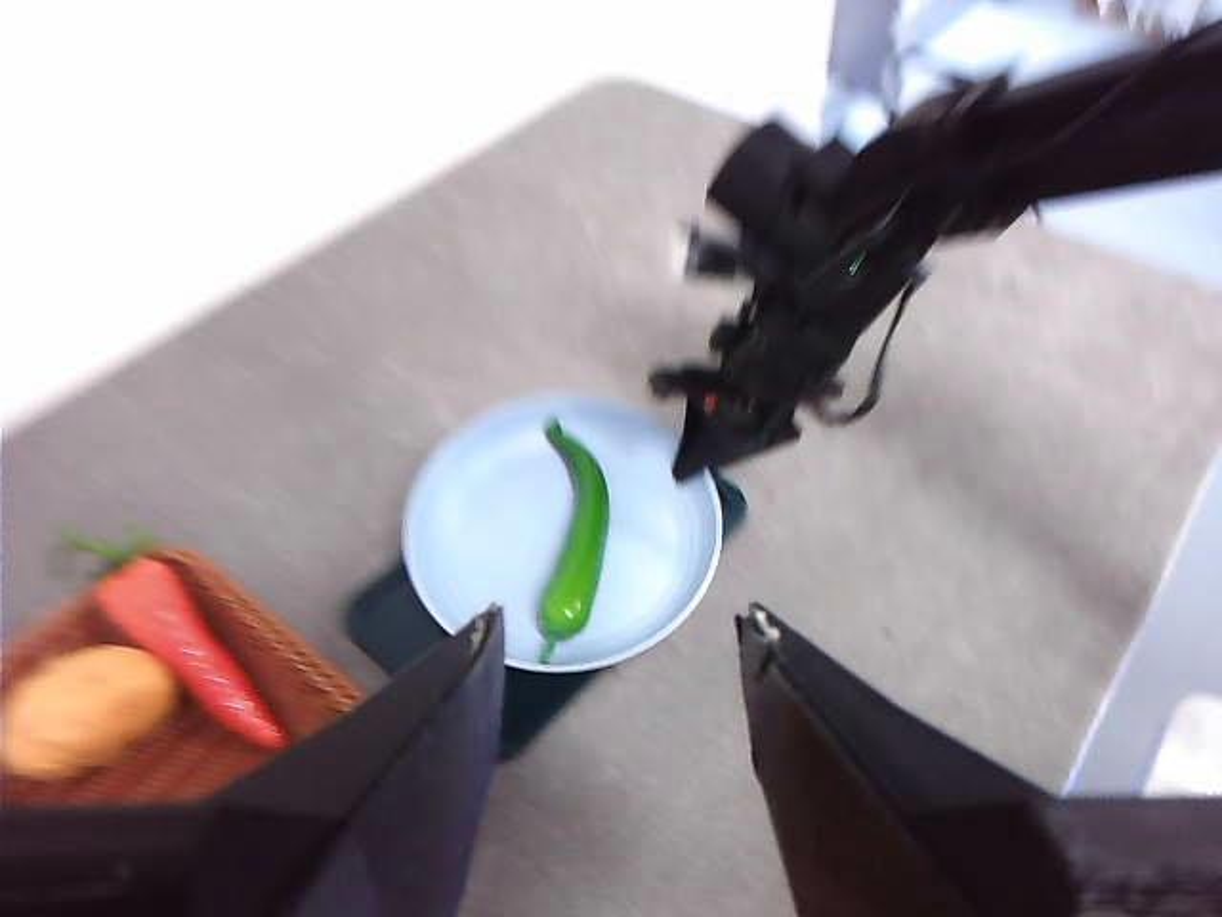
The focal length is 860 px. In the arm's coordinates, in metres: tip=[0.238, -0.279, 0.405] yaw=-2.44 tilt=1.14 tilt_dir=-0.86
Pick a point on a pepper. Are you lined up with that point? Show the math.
Pepper: pixel (569, 591)
Where the gripper would land if lowered vertically: below the image
Gap right in the image ≈ -0.047 m
Gap up in the image ≈ 0.259 m
Image right, in the arm's axes = (cos(yaw), sin(yaw)) = (cos(-2.44), sin(-2.44)) = (-0.764, -0.645)
Image up, in the arm's axes = (-sin(yaw), cos(yaw)) = (0.645, -0.764)
Move = gap right × image right + gap up × image up = -0.047 × (-0.764, -0.645) + 0.259 × (0.645, -0.764) = (0.203, -0.168) m
New position = tip + move = (0.238, -0.279) + (0.203, -0.168) = (0.441, -0.447) m
Length of the move = √(0.203² + (-0.168)²) = 0.264 m
Lined up (within 0.02 m)? 0.264 ≥ 0.02, so no
